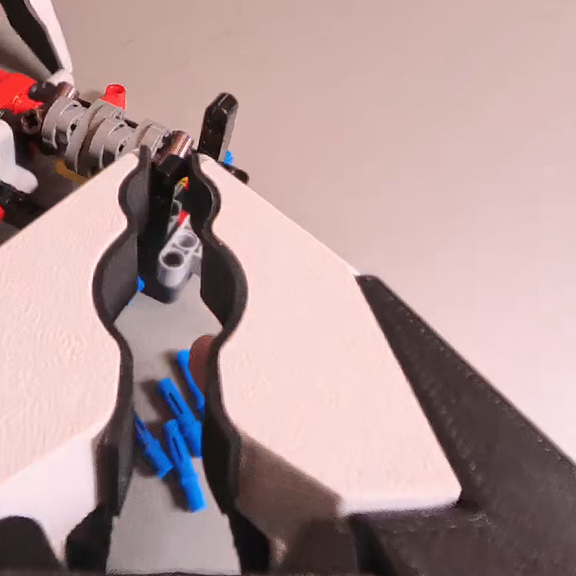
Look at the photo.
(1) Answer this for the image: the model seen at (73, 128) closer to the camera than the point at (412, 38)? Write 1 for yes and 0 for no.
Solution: 1
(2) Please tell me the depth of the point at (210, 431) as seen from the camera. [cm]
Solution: 7.8 centimeters
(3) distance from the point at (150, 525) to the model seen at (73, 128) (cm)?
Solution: 11.2 centimeters
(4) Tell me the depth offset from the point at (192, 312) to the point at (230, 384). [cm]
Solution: -10.8 centimeters
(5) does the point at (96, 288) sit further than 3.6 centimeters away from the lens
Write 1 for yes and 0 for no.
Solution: 1
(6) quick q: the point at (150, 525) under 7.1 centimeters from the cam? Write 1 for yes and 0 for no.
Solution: 0
